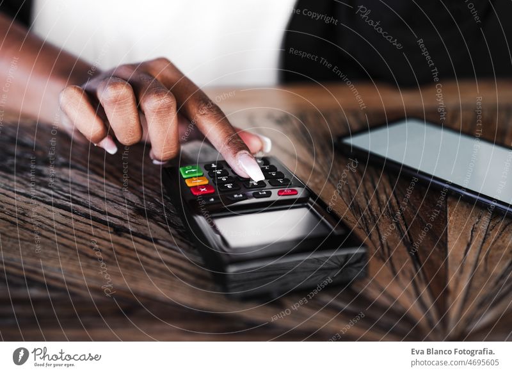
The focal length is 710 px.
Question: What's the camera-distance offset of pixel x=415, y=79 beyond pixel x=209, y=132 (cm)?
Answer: 10.2 cm.

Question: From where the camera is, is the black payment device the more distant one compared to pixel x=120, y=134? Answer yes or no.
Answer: No.

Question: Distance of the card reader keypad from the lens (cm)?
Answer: 36.3 cm.

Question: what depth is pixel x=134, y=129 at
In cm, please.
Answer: 39.7 cm.

